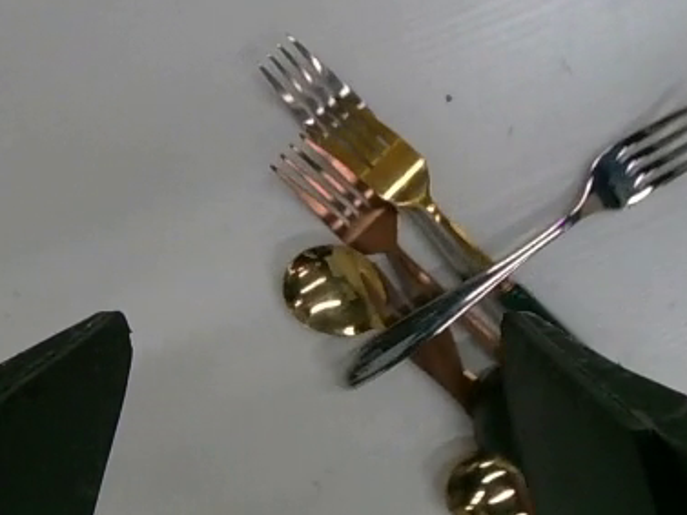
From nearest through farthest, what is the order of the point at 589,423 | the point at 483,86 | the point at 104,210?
the point at 589,423, the point at 483,86, the point at 104,210

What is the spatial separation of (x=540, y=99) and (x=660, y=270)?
0.088 meters

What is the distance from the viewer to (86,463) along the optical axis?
12.6 cm

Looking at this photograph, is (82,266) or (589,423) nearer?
(589,423)

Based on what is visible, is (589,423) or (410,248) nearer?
(589,423)

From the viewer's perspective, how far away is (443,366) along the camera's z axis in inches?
12.21

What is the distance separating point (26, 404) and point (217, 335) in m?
0.222

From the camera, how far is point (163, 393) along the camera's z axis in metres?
0.330

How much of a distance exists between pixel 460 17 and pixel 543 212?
89 mm

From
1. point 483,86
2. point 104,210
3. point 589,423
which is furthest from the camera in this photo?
point 104,210

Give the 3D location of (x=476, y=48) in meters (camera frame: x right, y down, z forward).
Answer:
(0.055, -0.087, 0.296)

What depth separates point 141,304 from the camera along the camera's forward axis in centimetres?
32.5

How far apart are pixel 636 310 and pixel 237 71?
19.9 cm

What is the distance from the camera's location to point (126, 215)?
320mm

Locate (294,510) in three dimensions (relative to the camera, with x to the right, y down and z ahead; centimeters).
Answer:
(-2.3, 11.7, 33.1)

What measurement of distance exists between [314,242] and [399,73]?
81 mm

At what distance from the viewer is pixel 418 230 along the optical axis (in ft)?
1.011

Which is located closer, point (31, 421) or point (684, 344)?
point (31, 421)

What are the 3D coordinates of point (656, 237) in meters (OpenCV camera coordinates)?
(0.132, -0.008, 0.300)

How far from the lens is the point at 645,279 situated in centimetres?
30.2

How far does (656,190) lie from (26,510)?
27.1 cm

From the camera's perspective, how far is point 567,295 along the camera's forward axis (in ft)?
1.005

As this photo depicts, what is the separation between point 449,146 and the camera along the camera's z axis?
0.302 metres
